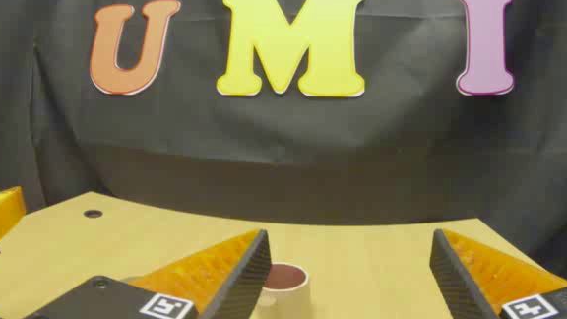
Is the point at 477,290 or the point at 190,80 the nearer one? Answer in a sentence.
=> The nearer to the camera, of the point at 477,290 and the point at 190,80, is the point at 477,290.
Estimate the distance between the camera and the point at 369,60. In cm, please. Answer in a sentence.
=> By my estimate, the point at 369,60 is 63.6 centimetres from the camera.
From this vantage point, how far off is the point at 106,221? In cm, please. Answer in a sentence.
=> In camera coordinates, the point at 106,221 has a depth of 69.1 centimetres.
